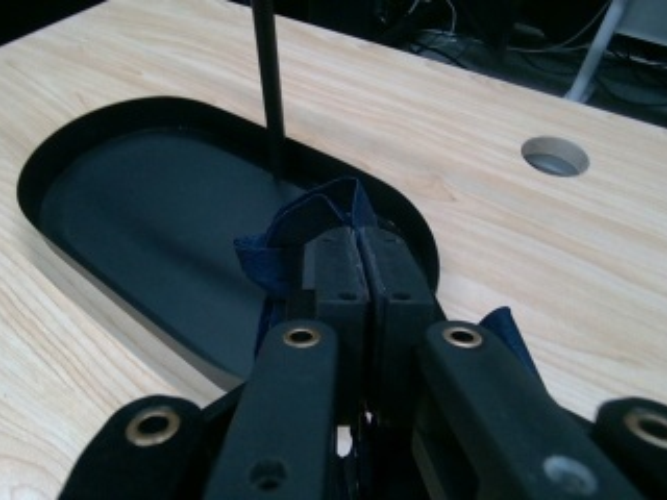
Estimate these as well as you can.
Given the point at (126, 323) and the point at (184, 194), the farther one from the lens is the point at (184, 194).
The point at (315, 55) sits 0.46 metres from the camera.
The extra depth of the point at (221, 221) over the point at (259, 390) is 0.24 metres.
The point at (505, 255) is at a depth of 0.29 metres.
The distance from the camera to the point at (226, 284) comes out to 0.27 metres.
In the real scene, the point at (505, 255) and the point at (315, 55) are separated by 0.29 metres, point to point.
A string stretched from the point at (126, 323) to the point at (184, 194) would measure 0.11 metres.
